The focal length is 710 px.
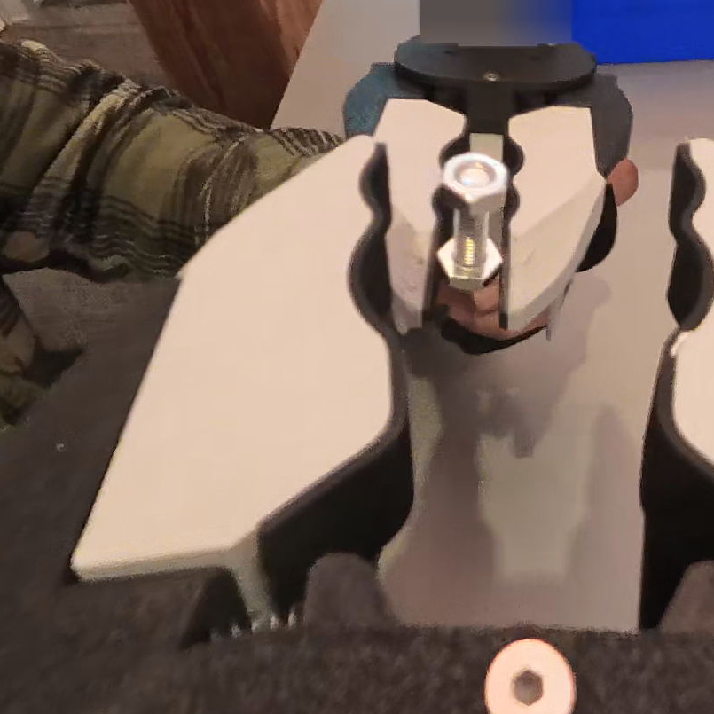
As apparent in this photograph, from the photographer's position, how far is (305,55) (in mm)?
569

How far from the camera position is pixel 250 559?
0.07m

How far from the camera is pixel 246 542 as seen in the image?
0.07m

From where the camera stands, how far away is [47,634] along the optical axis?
6.9cm

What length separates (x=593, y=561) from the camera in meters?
0.31

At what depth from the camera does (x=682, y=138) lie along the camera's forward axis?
42.0 centimetres
